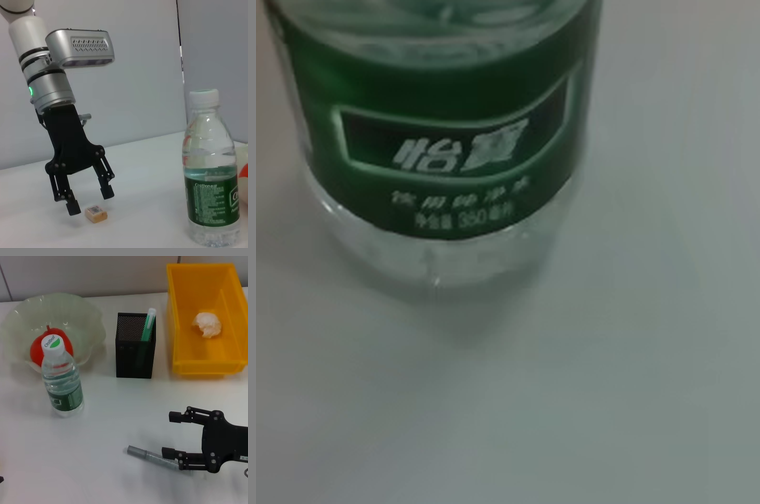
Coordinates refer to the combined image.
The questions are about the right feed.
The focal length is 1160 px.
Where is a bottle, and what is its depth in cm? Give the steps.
Pixel: (436, 111)
Opposite edges: (293, 107), (589, 107)
Span in pixels = 589 - 293 = 296 px
Actual span: about 5.3 cm
Distance = focal length * actual span / span in pixels = 1160 * 5.3 / 296 = 20.8 cm
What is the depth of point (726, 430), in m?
0.243
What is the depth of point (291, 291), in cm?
25.3
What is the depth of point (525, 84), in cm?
18.9
